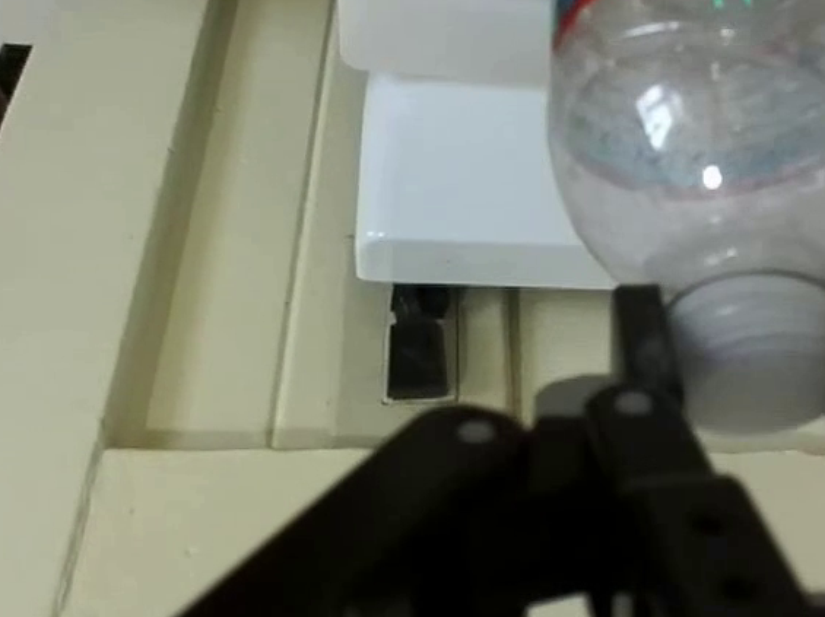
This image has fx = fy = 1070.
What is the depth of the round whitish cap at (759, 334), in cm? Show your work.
True size ≈ 2.4 cm
Edges: (748, 274), (777, 430)
Size in the image = √((777 - 748)² + (430 - 274)²) = 159 px
Depth = focal length × true size / size in the image = 1070 × 2.4 / 159 = 16.2 cm
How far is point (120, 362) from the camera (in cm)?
46.3
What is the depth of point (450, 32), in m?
0.447
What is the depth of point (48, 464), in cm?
43.0
